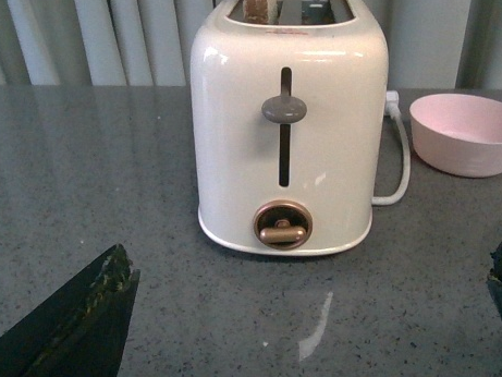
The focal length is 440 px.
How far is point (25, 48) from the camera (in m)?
0.611
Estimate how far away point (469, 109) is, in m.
0.476
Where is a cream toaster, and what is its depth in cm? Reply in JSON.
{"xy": [290, 92], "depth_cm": 24.4}
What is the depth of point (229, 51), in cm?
24.6
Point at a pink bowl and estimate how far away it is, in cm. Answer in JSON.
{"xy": [458, 150], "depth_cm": 39.3}
